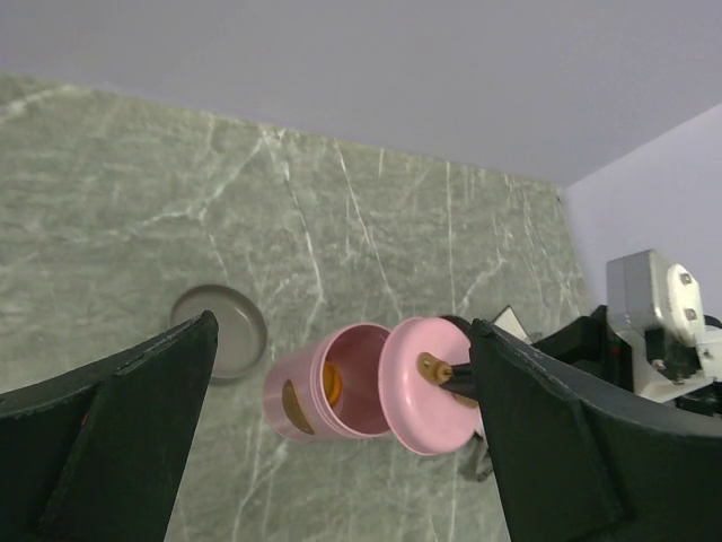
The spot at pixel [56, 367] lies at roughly 16 inches from the camera.
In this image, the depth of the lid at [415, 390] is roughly 13 inches.
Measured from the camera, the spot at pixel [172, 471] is 5 inches away.
